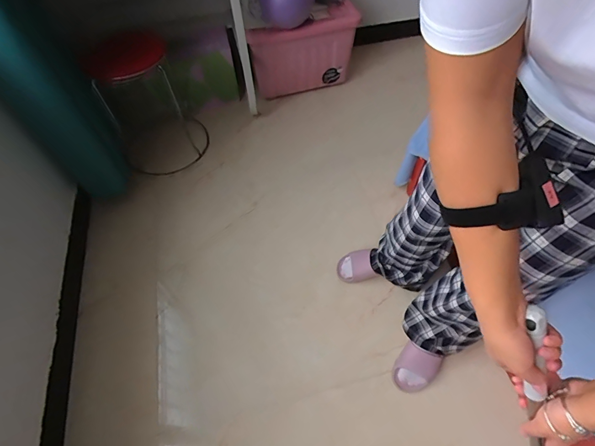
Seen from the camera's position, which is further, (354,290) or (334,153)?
(334,153)

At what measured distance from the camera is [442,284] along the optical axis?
844 mm

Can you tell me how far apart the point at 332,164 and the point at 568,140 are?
3.738 ft

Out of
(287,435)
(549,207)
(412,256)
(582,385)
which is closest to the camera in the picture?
(549,207)

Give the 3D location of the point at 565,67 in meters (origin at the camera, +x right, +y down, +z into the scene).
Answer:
(0.192, -0.111, 0.252)

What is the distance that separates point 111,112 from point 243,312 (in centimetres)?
78.5

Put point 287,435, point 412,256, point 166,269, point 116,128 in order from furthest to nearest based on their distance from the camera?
point 116,128
point 166,269
point 287,435
point 412,256

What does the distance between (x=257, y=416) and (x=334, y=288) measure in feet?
1.472

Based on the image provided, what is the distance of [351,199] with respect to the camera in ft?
4.535

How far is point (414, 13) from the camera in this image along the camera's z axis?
5.429 feet

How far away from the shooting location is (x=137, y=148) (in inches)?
54.91

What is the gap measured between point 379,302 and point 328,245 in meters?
0.291

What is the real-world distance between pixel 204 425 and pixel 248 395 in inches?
5.21

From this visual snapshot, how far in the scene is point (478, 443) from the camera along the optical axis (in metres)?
0.880

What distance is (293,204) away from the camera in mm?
1351

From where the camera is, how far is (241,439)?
91.3 centimetres

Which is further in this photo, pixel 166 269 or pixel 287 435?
pixel 166 269

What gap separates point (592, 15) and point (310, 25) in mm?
1282

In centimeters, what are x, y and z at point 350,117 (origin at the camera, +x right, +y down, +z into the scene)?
(24.3, -48.2, 160.2)

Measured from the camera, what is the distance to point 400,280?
1013 millimetres

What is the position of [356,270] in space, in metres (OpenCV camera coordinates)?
(0.185, 0.151, 1.106)

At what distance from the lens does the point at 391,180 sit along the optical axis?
1.400 meters

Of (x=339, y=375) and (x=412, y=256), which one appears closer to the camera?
(x=412, y=256)
